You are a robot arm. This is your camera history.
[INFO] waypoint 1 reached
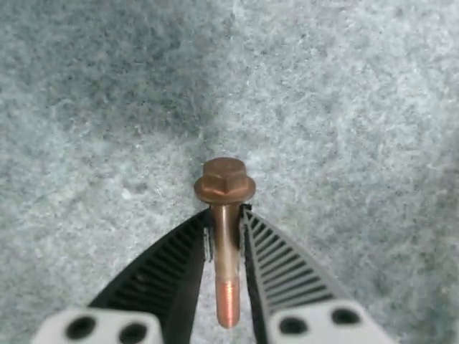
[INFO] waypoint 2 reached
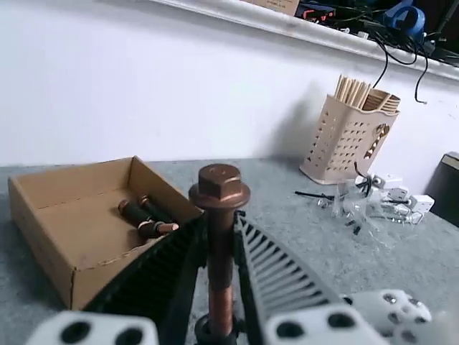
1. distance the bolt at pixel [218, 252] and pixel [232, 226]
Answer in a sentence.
The Euclidean distance from the bolt at pixel [218, 252] to pixel [232, 226] measures 12 millimetres.
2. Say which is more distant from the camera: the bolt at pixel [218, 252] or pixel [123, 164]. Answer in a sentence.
Of the pair the bolt at pixel [218, 252] and pixel [123, 164], the one farther out is pixel [123, 164].
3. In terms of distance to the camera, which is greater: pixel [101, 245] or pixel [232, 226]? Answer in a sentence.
Looking at pixel [101, 245] and pixel [232, 226], the one further back is pixel [101, 245].
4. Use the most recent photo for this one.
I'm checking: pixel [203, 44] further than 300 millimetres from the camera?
Yes.
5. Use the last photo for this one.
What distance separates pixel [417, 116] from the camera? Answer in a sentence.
Relative to the camera, pixel [417, 116] sits at a depth of 912 millimetres.
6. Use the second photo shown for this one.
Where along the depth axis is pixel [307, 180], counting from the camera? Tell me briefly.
Pixel [307, 180] lies at roughly 631 millimetres from the camera.
